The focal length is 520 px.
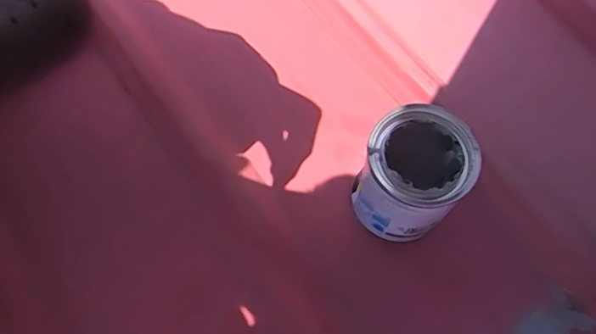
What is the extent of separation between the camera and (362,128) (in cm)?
50.9

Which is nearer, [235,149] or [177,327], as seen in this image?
[177,327]

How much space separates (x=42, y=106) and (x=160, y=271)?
0.663ft

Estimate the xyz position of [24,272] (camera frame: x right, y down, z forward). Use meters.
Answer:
(-0.232, 0.090, 0.439)

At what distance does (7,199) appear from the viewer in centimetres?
47.1

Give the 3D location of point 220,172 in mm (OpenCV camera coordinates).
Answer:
(-70, 5, 469)

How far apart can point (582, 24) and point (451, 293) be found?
32.6 centimetres

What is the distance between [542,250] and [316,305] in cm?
21.0

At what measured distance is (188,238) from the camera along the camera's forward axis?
1.514 feet

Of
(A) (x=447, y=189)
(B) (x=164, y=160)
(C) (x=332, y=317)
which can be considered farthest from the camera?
(B) (x=164, y=160)

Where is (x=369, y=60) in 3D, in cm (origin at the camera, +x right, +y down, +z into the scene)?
(7.3, -10.8, 52.6)

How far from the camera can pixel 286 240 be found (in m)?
0.452

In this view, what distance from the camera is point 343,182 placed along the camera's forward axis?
1.588 ft

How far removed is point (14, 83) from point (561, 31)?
55.7 centimetres

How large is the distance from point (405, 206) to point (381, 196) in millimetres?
20

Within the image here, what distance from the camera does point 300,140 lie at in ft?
1.658

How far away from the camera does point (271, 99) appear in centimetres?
51.9

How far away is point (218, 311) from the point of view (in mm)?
442

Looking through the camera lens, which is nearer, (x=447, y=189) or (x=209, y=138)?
(x=447, y=189)

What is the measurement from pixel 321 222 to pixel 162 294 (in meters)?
0.151

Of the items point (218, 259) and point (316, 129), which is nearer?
point (218, 259)

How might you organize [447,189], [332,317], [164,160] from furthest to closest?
[164,160] → [332,317] → [447,189]

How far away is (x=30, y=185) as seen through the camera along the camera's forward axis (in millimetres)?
477
